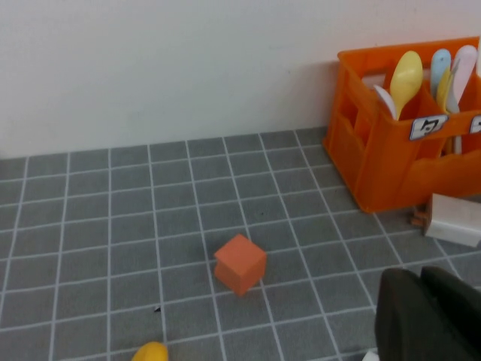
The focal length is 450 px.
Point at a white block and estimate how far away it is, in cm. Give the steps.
Position in the image: (455, 221)
Endpoints: (443, 240), (453, 197)
Apparent size = sqrt((453 - 443)^2 + (240 - 197)^2) = 44 px
Real size: about 5.1 cm
Depth = focal length * real size / apparent size = 450 * 5.1 / 44 = 52.2 cm
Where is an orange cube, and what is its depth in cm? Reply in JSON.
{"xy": [240, 262], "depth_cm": 43.2}
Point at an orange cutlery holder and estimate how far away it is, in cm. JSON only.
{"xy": [375, 174], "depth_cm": 48.8}
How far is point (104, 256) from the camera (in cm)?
48.0
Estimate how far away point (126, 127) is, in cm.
59.0
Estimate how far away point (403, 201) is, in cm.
52.4
